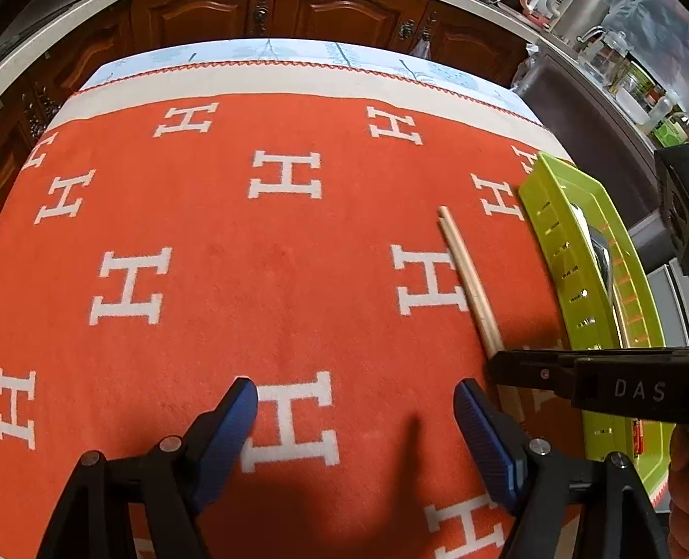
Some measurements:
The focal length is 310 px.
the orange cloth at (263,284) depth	15.7 centimetres
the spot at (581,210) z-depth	24.7 centimetres
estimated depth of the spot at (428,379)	15.3 centimetres
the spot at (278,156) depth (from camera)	20.0 centimetres
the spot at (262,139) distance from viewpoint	20.5 centimetres
